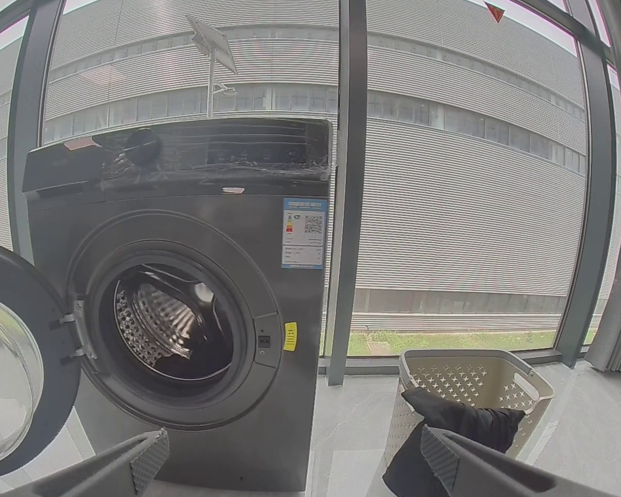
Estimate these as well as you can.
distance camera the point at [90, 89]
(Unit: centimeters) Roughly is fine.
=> Looks like 90 cm.
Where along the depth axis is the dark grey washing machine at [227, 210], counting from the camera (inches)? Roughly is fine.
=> The camera is 16 in from the dark grey washing machine at [227, 210].
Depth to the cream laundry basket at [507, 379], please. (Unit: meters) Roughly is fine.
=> Approximately 0.64 m.
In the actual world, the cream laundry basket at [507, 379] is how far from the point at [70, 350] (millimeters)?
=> About 1099 mm.
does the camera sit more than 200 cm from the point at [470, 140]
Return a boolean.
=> False
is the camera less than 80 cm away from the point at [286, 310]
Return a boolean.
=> True
